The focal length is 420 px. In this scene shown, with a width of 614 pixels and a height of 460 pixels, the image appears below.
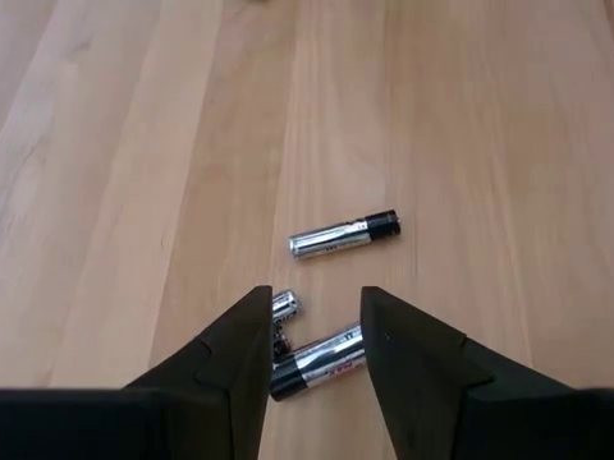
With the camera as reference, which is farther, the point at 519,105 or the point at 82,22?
the point at 82,22

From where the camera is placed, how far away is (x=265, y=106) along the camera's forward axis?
206 mm

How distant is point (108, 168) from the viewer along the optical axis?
0.213 meters

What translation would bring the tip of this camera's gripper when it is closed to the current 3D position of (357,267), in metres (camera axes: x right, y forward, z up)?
(0.015, 0.051, 0.006)

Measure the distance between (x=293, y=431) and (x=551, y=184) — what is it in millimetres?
130

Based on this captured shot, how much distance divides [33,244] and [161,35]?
14.4 centimetres

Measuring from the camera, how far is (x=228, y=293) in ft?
0.551

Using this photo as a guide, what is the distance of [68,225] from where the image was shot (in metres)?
0.203

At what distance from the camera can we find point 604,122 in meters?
0.164

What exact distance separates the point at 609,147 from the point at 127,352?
20.4 centimetres

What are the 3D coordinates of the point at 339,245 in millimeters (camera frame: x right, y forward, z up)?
(12, 161, -6)

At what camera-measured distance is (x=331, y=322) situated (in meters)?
0.154

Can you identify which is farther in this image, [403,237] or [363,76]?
[363,76]

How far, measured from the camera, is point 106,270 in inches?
7.33

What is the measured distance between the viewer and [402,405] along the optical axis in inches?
3.20

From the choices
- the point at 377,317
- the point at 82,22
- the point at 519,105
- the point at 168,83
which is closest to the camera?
the point at 377,317

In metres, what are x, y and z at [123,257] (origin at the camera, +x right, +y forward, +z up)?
(-0.085, 0.187, -0.013)

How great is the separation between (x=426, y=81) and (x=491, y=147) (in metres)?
0.045

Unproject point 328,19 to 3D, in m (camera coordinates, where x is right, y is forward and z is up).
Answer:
(0.011, 0.221, 0.112)

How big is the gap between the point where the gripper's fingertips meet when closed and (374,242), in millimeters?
60

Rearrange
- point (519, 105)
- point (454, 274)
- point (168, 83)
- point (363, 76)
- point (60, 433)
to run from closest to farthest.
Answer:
point (60, 433) → point (454, 274) → point (519, 105) → point (363, 76) → point (168, 83)

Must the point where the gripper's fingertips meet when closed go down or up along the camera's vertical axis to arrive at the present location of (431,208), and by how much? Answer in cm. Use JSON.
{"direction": "up", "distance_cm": 2.9}

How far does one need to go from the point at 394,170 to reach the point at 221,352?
5.01 inches

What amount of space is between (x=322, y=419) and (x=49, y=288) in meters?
0.142

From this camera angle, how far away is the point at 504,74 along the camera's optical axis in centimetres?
18.2

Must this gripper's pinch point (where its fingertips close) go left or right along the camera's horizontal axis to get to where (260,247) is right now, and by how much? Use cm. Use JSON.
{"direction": "left", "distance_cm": 2.4}

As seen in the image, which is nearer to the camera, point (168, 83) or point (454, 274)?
point (454, 274)
